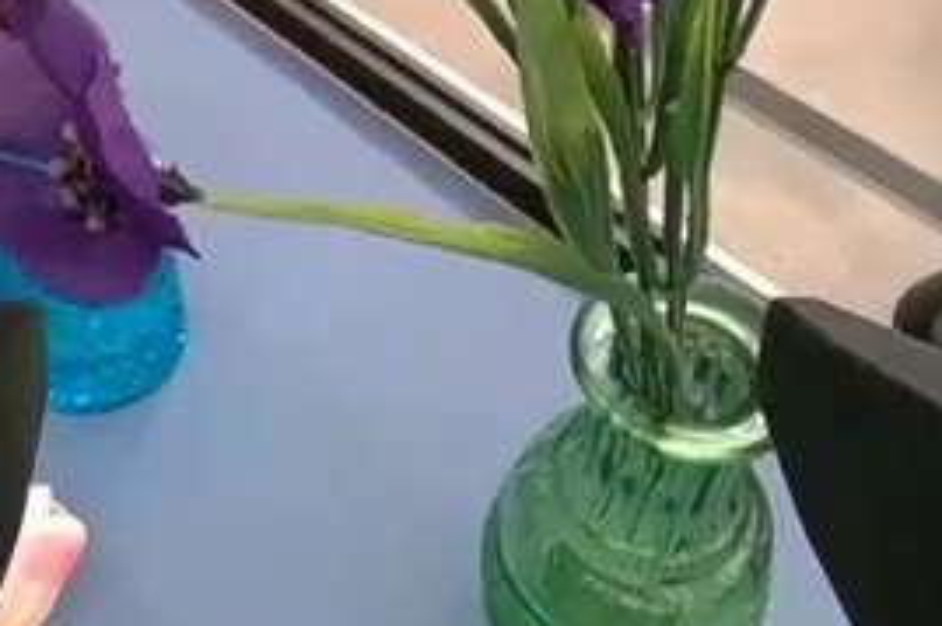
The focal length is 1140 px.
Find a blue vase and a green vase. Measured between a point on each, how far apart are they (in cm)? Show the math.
Blue vase: at (113, 344), depth: about 37.2 cm
Green vase: at (628, 526), depth: about 25.7 cm
Difference in the image plane: about 13.9 cm
Depth difference = 37.2 - 25.7 = 11.5 cm
Straight-line distance = sqrt(difference in the image plane^2 + depth difference^2) = sqrt(13.9^2 + 11.5^2) = 18.0 cm
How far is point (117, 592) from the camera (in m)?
0.34
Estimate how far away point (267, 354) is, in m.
0.41
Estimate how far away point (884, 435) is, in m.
0.09
